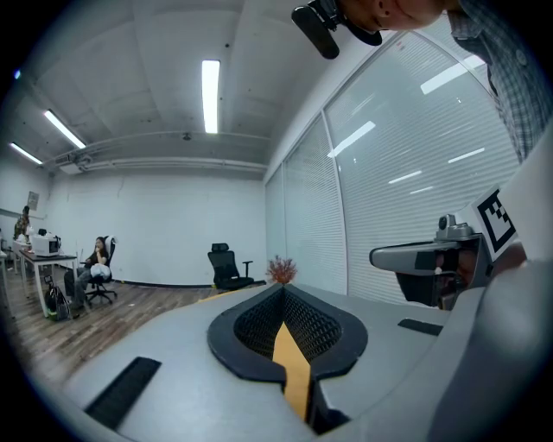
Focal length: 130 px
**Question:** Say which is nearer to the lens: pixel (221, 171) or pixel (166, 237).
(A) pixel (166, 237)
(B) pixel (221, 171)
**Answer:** A

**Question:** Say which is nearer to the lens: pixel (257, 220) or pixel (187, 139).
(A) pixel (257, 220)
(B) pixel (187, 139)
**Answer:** B

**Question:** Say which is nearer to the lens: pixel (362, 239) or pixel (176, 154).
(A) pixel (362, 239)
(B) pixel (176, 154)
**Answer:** A

